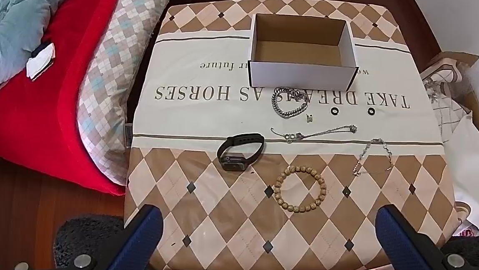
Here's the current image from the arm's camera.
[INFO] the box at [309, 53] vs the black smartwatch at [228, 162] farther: box
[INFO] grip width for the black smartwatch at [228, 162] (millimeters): 70
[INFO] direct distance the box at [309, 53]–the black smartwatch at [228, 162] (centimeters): 27
